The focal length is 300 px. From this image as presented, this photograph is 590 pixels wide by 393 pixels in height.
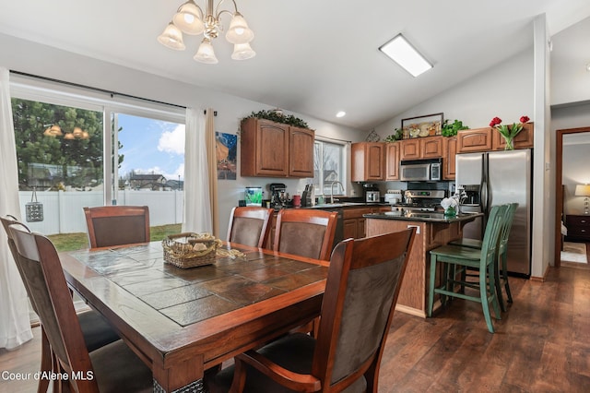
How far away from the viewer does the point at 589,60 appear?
166 inches

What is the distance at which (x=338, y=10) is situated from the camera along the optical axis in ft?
10.0

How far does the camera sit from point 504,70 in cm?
494

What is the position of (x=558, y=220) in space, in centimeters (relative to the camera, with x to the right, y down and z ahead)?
(402, 37, 464)

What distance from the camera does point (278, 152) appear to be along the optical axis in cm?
428

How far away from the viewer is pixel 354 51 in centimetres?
379

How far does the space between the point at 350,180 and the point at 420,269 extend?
11.4ft

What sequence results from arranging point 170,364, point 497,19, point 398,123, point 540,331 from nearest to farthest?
point 170,364, point 540,331, point 497,19, point 398,123

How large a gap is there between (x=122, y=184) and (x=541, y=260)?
5129 mm

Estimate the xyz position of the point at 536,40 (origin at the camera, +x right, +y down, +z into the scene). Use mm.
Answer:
(3072, -1991, 3873)

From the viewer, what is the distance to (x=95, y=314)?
1638 millimetres

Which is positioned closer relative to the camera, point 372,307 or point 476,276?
point 372,307

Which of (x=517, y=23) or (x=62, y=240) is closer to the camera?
(x=62, y=240)

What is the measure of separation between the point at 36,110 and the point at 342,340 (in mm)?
3227

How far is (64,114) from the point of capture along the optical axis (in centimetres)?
284

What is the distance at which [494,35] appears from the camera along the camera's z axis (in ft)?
13.6

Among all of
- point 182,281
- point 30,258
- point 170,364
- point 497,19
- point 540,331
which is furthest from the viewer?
point 497,19

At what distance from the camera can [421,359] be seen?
2.09 metres

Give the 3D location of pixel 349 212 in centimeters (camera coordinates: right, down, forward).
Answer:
(92, 27, 509)

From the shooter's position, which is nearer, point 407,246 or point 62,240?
point 407,246

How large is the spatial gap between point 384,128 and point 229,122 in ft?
12.0

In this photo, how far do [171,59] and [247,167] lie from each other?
155cm

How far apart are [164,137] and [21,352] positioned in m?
2.32
